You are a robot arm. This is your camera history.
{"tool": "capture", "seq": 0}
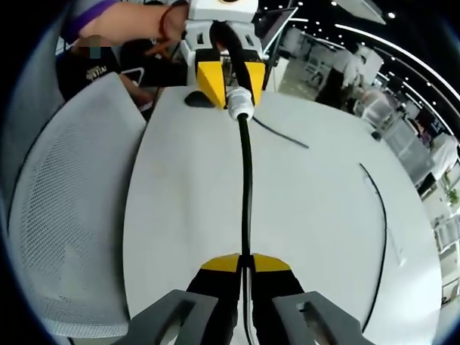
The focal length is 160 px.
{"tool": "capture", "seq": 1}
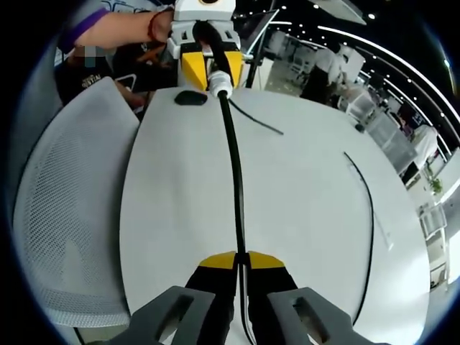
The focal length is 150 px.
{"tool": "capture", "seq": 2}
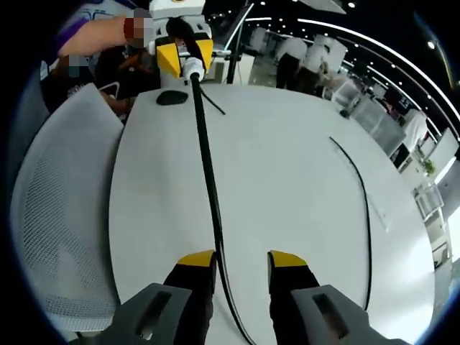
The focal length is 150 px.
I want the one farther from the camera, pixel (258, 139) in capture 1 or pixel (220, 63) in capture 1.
Farther: pixel (258, 139) in capture 1
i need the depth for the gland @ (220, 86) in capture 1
Looks like 11.0 cm.
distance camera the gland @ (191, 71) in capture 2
Looks like 10.5 cm.
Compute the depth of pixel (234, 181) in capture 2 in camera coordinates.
Somewhere near 26.0 cm.
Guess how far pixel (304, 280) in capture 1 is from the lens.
The depth is 18.0 cm.
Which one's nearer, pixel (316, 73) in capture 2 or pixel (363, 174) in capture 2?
The closer one is pixel (363, 174) in capture 2.
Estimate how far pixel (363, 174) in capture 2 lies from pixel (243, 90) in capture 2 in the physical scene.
It comes to 54.2 cm.
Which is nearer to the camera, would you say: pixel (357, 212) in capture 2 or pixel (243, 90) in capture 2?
The closer one is pixel (357, 212) in capture 2.
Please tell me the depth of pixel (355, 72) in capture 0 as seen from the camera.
Looks like 188.0 cm.
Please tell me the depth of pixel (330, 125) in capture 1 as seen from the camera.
It's roughly 54.0 cm from the lens.
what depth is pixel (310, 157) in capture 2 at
It's about 34.5 cm away.
